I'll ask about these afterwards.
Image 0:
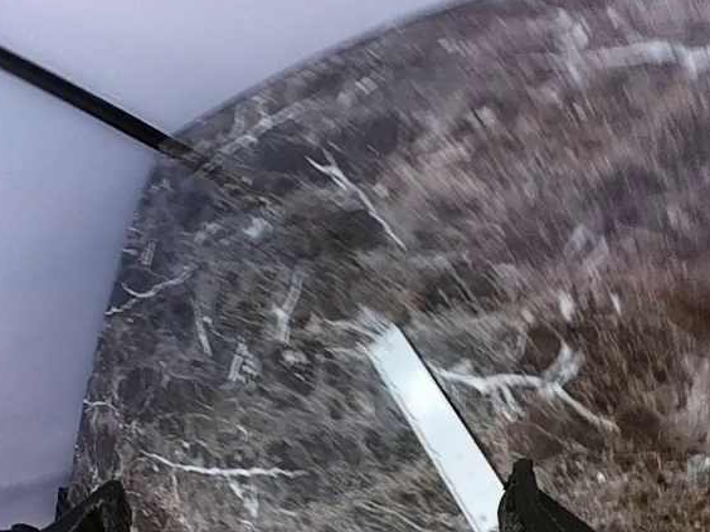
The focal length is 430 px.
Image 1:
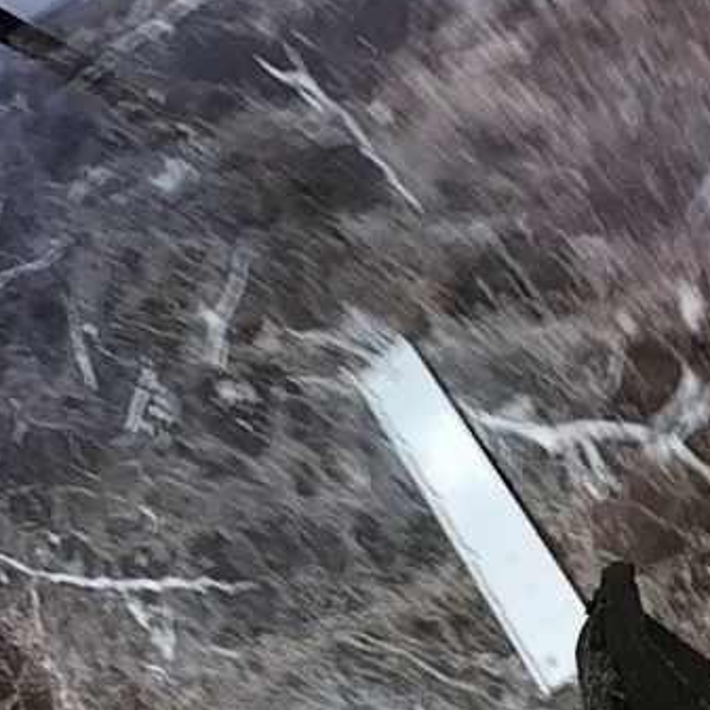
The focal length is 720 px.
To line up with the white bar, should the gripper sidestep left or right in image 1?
right
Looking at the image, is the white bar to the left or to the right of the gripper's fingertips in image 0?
right
